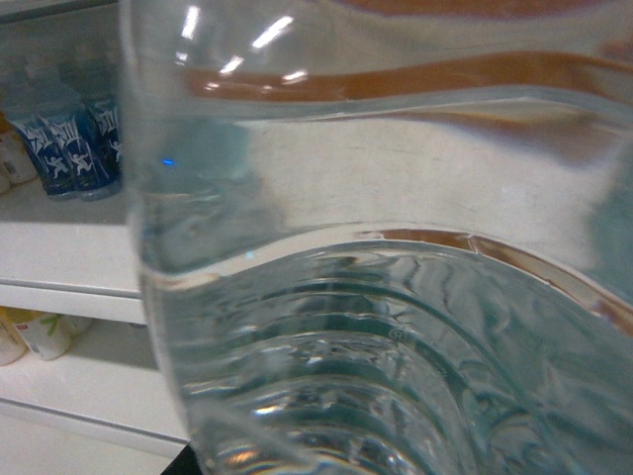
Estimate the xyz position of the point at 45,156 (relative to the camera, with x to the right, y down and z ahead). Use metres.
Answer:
(-0.461, -0.151, 0.645)

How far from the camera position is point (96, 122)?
0.621 metres

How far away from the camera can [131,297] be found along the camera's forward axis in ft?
1.384

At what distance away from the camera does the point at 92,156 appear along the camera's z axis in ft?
2.098

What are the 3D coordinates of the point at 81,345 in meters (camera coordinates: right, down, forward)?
(-0.505, 0.203, 0.813)

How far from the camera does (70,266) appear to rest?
0.502 metres

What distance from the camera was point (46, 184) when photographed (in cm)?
67.4

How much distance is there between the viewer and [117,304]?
0.428 m

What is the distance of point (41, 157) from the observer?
64.6 cm

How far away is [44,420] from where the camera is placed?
689 mm

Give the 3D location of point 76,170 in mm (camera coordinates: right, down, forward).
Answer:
(-405, -127, 638)

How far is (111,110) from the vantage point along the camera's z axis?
2.029 ft
